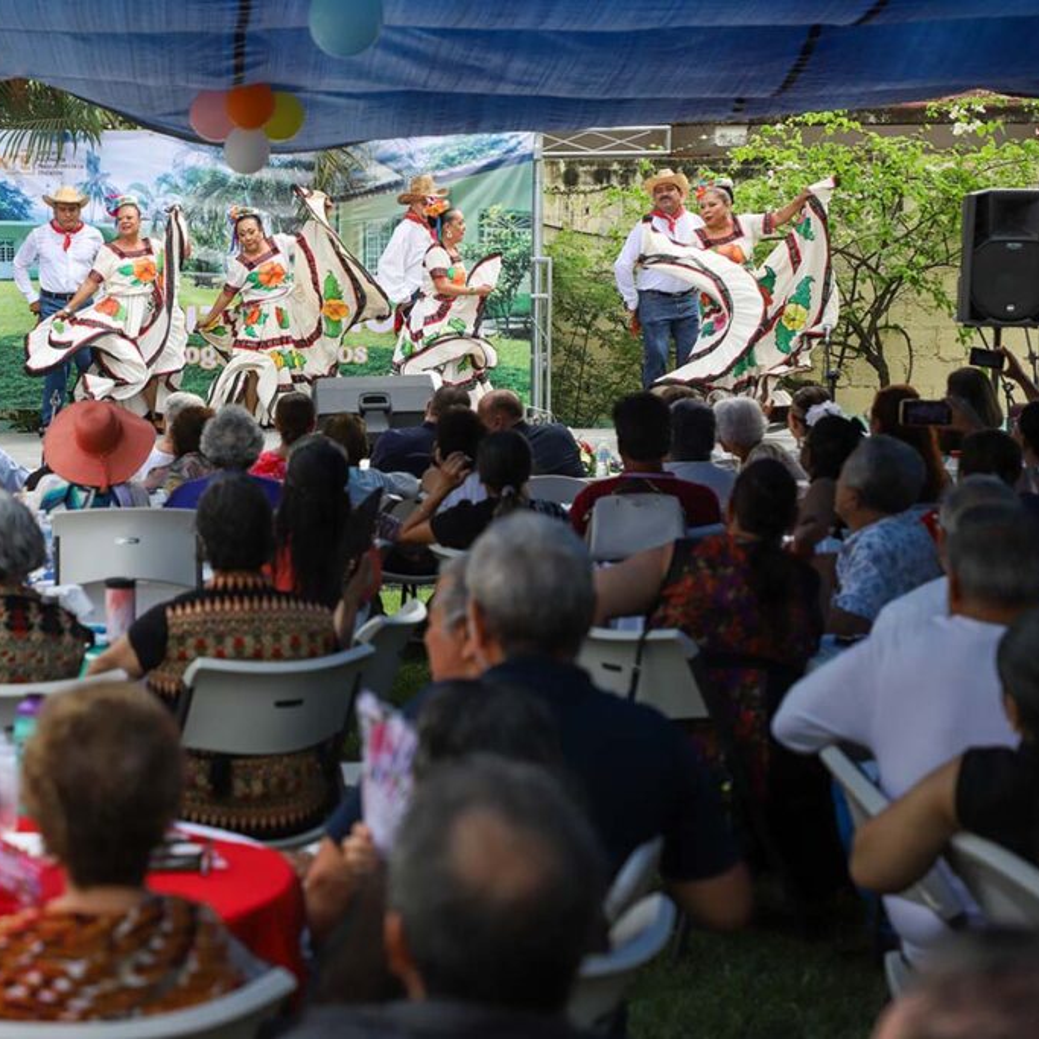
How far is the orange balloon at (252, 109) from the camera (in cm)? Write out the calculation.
Opposite edges: (225, 106), (275, 106)
Actual span ≈ 20.3 cm
Span in pixels = 275 - 225 = 50 px
Focal length ≈ 1980 px
Depth = focal length · actual span / span in pixels = 1980 · 20.3 / 50 = 803.9 cm
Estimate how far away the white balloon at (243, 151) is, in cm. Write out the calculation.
Opposite edges: (222, 151), (270, 151)
Actual span ≈ 19.7 cm
Span in pixels = 270 - 222 = 48 px
Depth = focal length · actual span / span in pixels = 1980 · 19.7 / 48 = 812.6 cm
